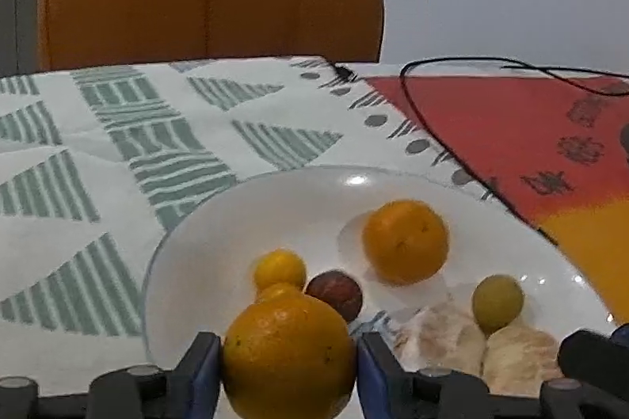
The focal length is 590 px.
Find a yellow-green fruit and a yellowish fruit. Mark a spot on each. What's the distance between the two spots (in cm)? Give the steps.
Yellow-green fruit: at (497, 297), depth ~ 26.3 cm
Yellowish fruit: at (278, 268), depth ~ 25.7 cm
Difference across the image ~ 10.4 cm
Depth difference = 26.3 - 25.7 = 0.6 cm
Straight-line distance = sqrt(difference across the image**2 + depth difference**2) = sqrt(10.4**2 + 0.6**2) = 10.4 cm
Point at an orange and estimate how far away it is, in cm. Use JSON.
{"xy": [287, 350], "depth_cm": 13.1}
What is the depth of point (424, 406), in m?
0.10
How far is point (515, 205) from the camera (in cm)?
39.4
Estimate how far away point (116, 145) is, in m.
0.35
